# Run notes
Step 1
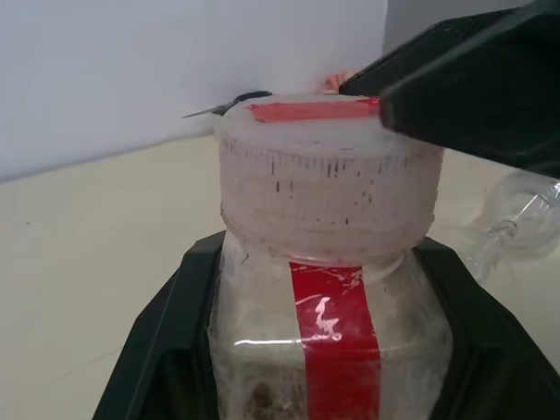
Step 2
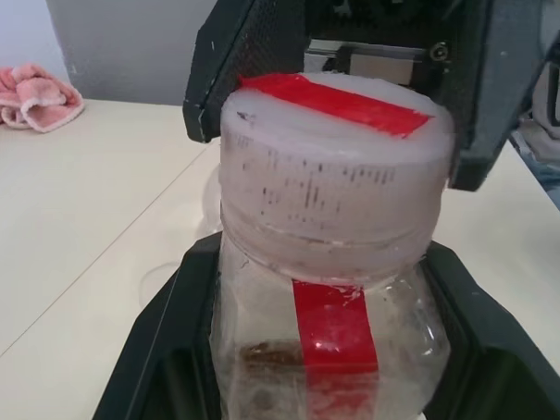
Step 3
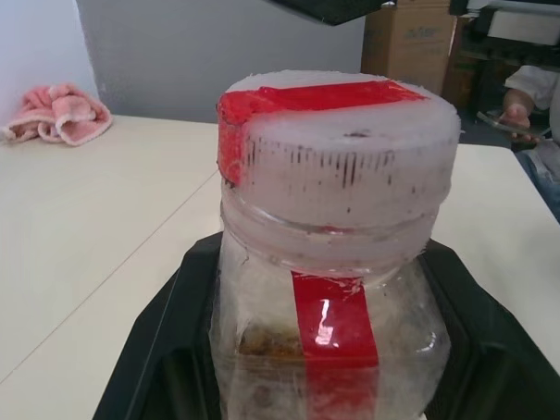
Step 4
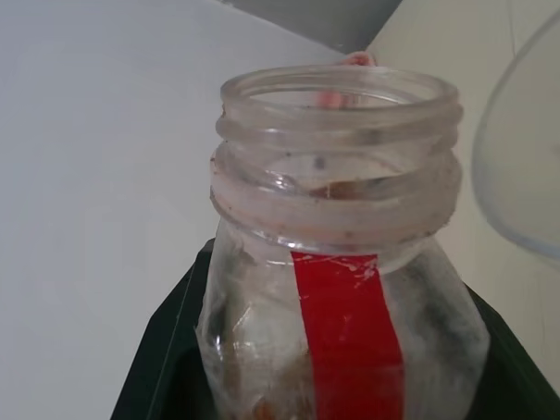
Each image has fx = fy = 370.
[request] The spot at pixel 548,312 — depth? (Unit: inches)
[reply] Approx. 9.1 inches.
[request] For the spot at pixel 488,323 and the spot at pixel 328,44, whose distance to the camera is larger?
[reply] The spot at pixel 328,44.
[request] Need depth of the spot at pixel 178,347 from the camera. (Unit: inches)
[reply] Approx. 2.4 inches.
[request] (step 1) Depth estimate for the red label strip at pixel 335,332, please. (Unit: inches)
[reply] Approx. 2.3 inches.
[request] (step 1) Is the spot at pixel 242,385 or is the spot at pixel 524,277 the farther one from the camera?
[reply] The spot at pixel 524,277.
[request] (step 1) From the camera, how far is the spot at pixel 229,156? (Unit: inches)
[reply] Approx. 2.4 inches.
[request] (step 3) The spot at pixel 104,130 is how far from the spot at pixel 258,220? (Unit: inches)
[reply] Approx. 25.3 inches.
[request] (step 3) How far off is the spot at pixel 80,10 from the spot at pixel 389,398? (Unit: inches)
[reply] Approx. 33.1 inches.
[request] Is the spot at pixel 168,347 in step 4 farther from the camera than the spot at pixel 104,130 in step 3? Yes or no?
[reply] No.
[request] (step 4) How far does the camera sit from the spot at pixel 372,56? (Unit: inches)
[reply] Approx. 26.0 inches.
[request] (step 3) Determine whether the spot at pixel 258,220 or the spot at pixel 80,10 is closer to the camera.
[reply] The spot at pixel 258,220.
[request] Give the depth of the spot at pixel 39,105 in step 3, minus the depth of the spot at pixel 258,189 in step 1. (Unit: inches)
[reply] 20.8 inches.
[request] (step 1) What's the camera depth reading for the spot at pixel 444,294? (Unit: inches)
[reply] Approx. 2.6 inches.
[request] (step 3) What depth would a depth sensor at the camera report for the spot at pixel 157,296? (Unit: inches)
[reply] Approx. 2.7 inches.
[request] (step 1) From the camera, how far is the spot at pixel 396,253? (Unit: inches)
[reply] Approx. 2.5 inches.
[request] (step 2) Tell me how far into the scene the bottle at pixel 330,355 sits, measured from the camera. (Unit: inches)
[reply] Approx. 2.3 inches.
